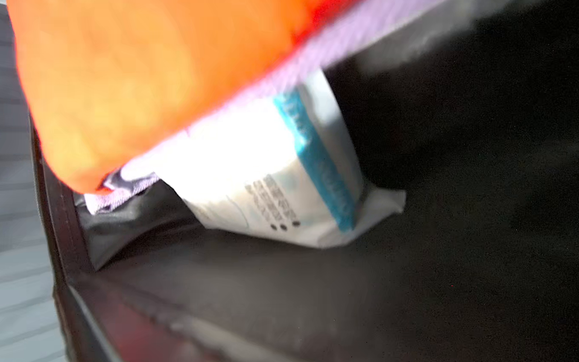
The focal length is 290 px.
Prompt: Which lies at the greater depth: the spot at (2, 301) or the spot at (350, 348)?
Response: The spot at (2, 301), it's more distant.

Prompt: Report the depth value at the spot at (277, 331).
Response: I'd estimate 0.075 metres.

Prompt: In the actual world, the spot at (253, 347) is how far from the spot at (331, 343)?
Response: Best guess: 0.020 metres.

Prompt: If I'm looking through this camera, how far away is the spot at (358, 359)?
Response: Somewhere near 0.062 metres.

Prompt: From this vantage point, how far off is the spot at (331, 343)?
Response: I'd estimate 0.066 metres.

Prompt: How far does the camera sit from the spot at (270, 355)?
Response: I'd estimate 0.075 metres.

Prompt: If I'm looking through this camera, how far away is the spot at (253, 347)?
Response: It's roughly 0.072 metres from the lens.

